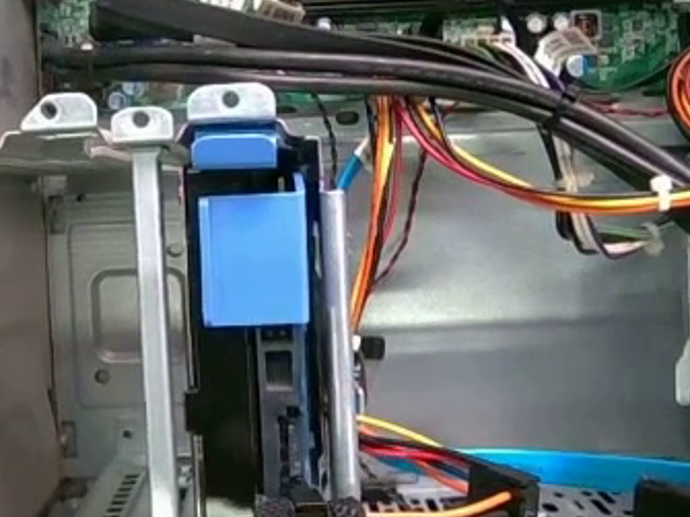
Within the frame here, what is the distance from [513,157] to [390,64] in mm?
103

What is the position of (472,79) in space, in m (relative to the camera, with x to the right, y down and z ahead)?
(0.037, -0.053, 0.240)

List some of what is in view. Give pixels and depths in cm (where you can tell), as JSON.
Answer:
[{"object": "light blue data cable", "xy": [631, 483]}, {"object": "disk", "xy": [256, 330], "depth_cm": 16.6}]

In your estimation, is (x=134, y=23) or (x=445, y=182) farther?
(x=445, y=182)

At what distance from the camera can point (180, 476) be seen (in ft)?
0.551

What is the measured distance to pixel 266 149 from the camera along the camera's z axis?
0.512 feet

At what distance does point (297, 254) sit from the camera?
16.2 centimetres

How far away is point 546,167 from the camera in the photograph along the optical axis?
322mm

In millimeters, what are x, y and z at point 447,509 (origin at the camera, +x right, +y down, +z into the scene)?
(21, 52, 175)

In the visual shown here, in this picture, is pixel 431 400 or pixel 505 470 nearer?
pixel 505 470

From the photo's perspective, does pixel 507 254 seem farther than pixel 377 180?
Yes

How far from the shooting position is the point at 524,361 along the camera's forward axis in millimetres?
331

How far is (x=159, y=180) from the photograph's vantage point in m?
0.163

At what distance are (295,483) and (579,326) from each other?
192mm

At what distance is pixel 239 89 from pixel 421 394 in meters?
0.198

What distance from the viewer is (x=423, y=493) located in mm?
188

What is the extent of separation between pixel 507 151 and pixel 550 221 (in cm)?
3.3

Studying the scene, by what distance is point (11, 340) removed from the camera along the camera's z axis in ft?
0.845
